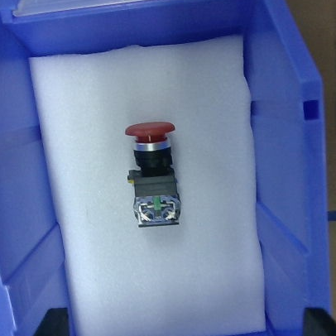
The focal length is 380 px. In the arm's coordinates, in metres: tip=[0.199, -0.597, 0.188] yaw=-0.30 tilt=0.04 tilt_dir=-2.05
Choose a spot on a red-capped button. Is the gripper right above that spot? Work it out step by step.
Red-capped button: at (153, 179)
Going straight down, the gripper lands at: (177, 224)
Error right in the image: about -0.018 m
Error up in the image: about 0.036 m
Image right, in the arm's axes = (cos(yaw), sin(yaw)) = (cos(-0.30), sin(-0.30)) = (0.955, -0.296)
Image up, in the arm's axes = (-sin(yaw), cos(yaw)) = (0.296, 0.955)
Move = error right * image right + error up * image up = -0.018 * (0.955, -0.296) + 0.036 * (0.296, 0.955) = (-0.007, 0.040) m
Goal = tip + move = (0.199, -0.597) + (-0.007, 0.040) = (0.192, -0.557) m
Length of the move = sqrt((-0.007)^2 + 0.040^2) = 0.041 m
Lined up (within 0.02 m)? 0.041 >= 0.02, so no
